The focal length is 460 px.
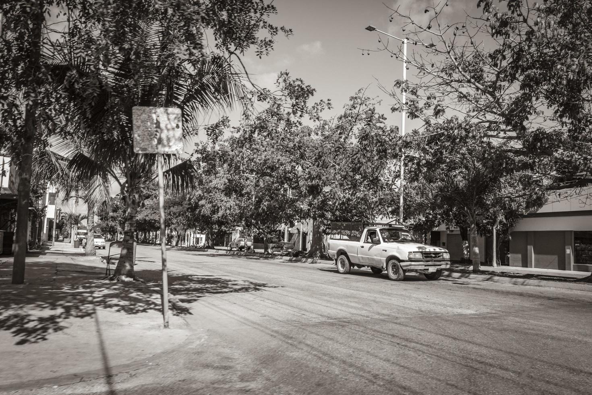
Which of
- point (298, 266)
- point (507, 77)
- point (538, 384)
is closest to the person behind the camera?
point (538, 384)

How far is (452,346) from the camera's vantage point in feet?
19.2

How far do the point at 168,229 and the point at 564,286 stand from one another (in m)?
61.7

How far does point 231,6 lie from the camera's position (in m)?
8.77

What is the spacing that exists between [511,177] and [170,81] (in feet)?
53.7

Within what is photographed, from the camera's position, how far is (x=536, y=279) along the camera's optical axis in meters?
17.9

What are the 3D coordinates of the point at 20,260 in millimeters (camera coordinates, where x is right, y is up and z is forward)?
(-5843, -1338, 9797)

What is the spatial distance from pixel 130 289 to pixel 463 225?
2500 cm

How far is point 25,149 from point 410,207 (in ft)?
70.5

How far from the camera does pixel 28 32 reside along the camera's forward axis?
7.68 m

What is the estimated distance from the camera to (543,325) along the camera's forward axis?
7.48 metres

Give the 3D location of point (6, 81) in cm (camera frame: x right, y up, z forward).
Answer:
(-484, 194, 772)

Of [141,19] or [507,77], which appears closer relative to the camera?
[141,19]

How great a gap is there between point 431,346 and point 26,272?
41.3 feet

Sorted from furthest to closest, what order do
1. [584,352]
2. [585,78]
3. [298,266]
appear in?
1. [298,266]
2. [585,78]
3. [584,352]

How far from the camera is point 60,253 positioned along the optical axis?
29.2 metres

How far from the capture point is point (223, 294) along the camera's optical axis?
10734 millimetres

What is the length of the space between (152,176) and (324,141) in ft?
54.7

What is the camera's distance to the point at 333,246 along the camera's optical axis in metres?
19.4

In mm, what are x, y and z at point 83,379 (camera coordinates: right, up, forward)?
(-2025, -1730, 4391)

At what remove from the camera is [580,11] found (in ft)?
40.1

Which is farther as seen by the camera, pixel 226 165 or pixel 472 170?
pixel 226 165

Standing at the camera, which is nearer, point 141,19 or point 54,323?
point 54,323
